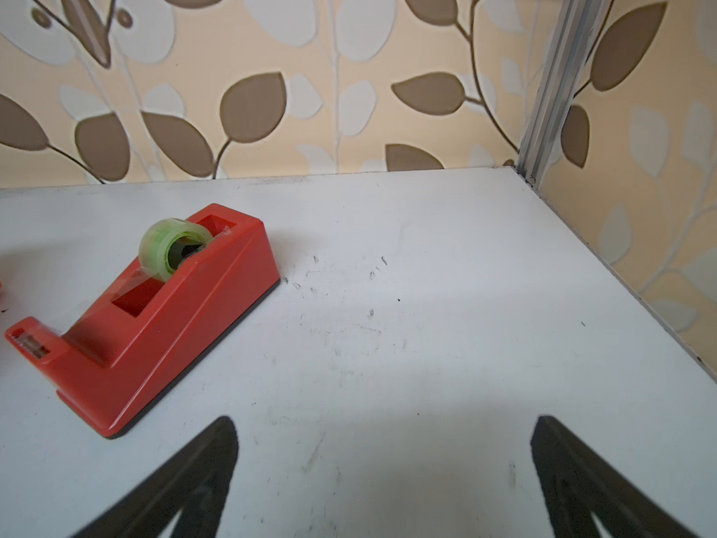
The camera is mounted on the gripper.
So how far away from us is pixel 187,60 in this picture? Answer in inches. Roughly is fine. about 16in
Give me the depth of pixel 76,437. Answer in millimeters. about 204mm
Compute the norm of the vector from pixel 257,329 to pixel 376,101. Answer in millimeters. about 344mm
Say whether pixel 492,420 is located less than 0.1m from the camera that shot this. no
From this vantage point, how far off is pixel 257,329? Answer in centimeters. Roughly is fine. about 25cm
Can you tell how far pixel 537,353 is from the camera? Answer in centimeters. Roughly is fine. about 22cm
